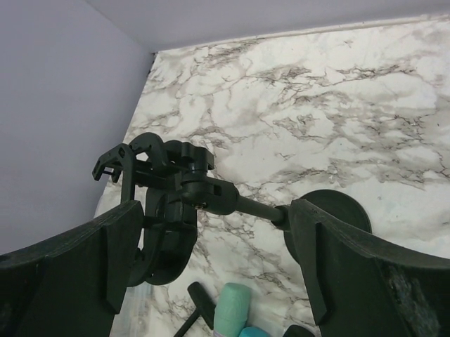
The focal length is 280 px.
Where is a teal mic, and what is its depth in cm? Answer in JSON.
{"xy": [233, 305], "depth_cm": 36.3}
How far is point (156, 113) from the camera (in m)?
0.644
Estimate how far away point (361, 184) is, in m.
0.355
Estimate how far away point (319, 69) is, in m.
0.437
